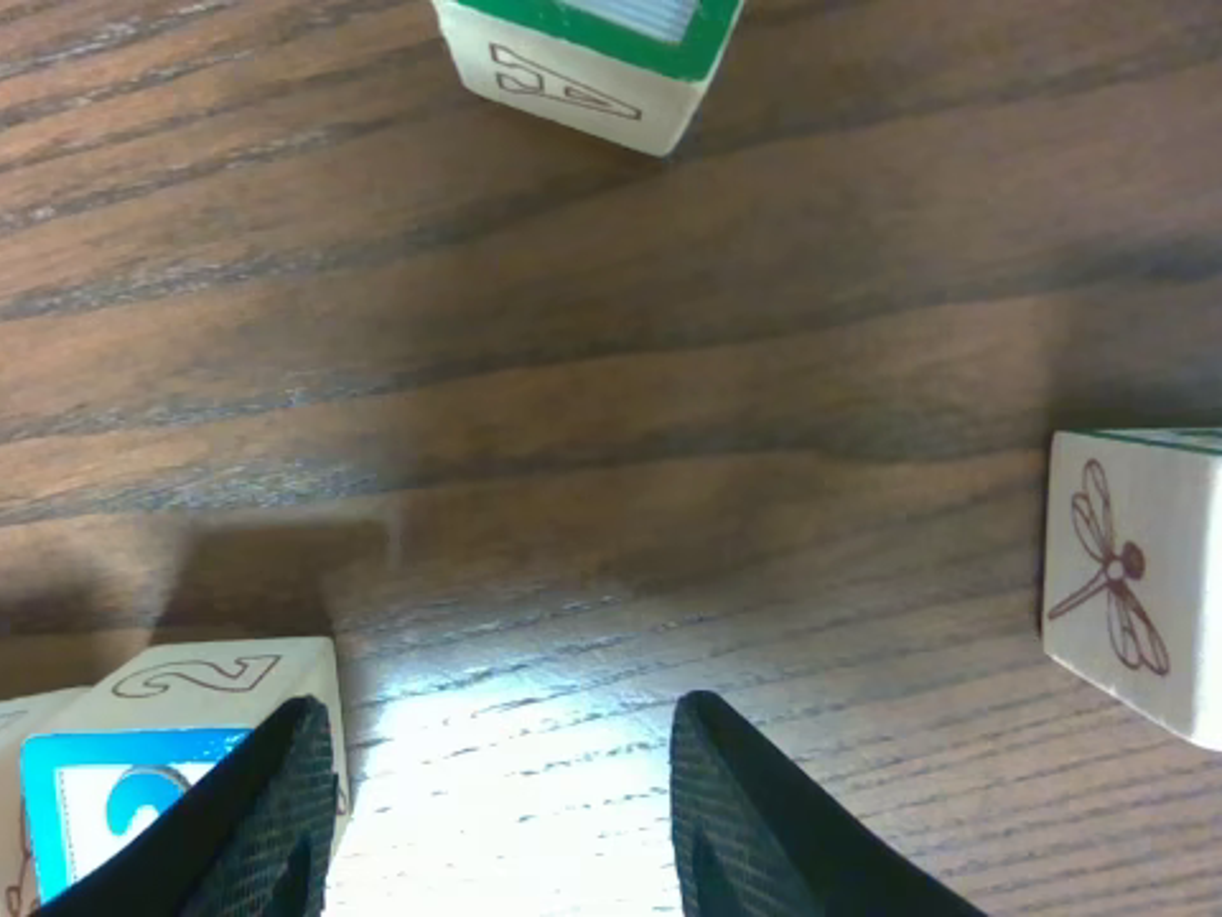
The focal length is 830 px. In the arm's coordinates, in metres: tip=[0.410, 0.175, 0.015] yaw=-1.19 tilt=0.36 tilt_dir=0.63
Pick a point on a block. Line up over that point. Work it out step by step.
Block: pixel (1179, 505)
Where the gripper would land: (507, 680)
Gap right in the picture ≈ 0.072 m
Gap up in the picture ≈ 0.030 m
Picture right, in the arm's axes = (cos(yaw), sin(yaw)) = (cos(-1.19), sin(-1.19)) = (0.372, -0.928)
Picture up, in the arm's axes = (-sin(yaw), cos(yaw)) = (0.928, 0.372)
Move = gap right · picture right + gap up · picture up = 0.072 · (0.372, -0.928) + 0.030 · (0.928, 0.372) = (0.055, -0.056) m
New position = tip + move = (0.410, 0.175) + (0.055, -0.056) = (0.465, 0.119) m
Length of the move = √(0.055² + (-0.056)²) = 0.078 m
Already lined up (within 0.02 m)? 0.078 ≥ 0.02, so no
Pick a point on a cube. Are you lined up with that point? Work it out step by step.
Cube: pixel (156, 724)
Where the gripper would land: (507, 680)
Gap right in the picture ≈ -0.037 m
Gap up in the picture ≈ 0.004 m
Picture right, in the arm's axes = (cos(yaw), sin(yaw)) = (cos(-1.19), sin(-1.19)) = (0.372, -0.928)
Picture up, in the arm's axes = (-sin(yaw), cos(yaw)) = (0.928, 0.372)
Move = gap right · picture right + gap up · picture up = -0.037 · (0.372, -0.928) + 0.004 · (0.928, 0.372) = (-0.010, 0.036) m
New position = tip + move = (0.410, 0.175) + (-0.010, 0.036) = (0.400, 0.211) m
Length of the move = √((-0.010)² + 0.036²) = 0.037 m
Lined up (within 0.02 m)? 0.037 ≥ 0.02, so no
